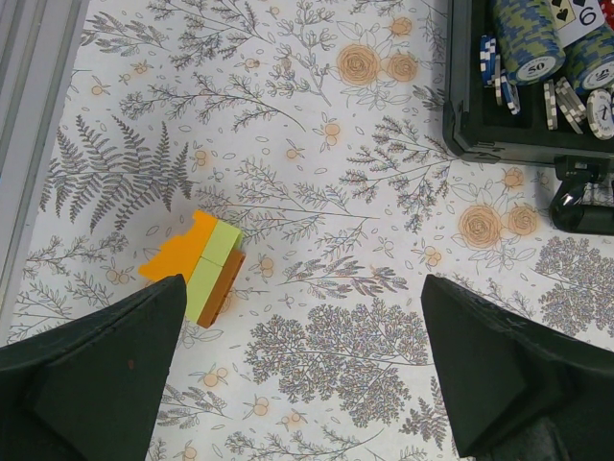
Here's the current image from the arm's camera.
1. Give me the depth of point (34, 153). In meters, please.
0.359 m
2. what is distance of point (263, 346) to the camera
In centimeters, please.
34.5 cm
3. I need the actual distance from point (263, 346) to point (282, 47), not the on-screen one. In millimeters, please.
263 mm
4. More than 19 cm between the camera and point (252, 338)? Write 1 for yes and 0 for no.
1
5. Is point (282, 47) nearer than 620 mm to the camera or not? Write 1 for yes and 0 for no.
1
